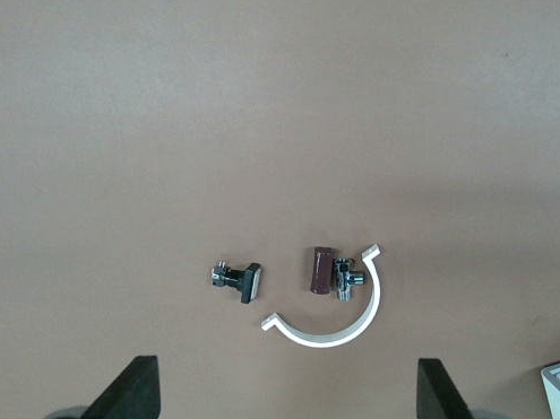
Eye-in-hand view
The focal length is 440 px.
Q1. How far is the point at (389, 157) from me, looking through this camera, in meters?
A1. Somewhere near 0.585 m.

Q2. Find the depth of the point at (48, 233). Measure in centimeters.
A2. I'd estimate 62.8 cm.

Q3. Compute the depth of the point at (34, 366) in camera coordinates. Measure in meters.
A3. 0.666 m from the camera.

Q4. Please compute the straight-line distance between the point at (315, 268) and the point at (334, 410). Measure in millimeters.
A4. That's roughly 236 mm.

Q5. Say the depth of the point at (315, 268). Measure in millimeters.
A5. Somewhere near 599 mm.

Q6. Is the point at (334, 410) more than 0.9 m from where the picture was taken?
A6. no

